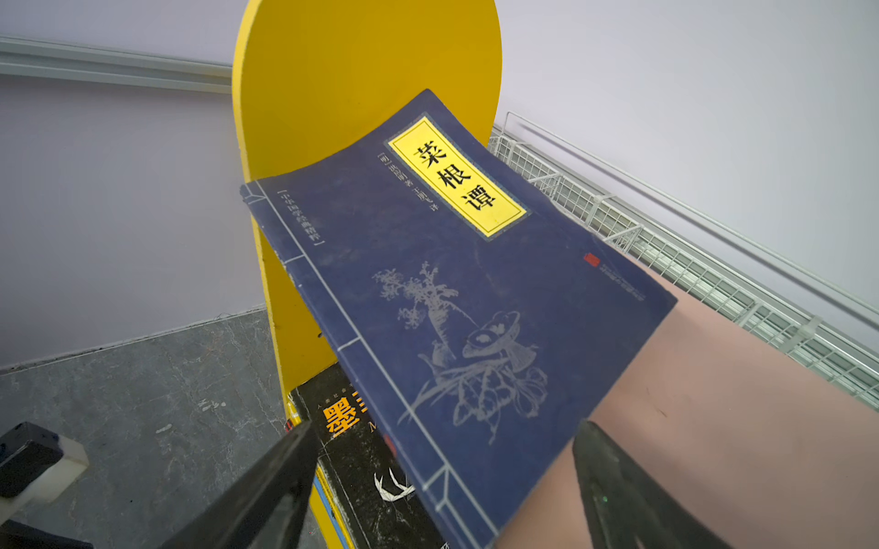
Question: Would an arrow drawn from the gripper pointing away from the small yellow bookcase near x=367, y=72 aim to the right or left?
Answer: right

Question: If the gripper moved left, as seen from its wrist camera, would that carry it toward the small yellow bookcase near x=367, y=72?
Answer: yes

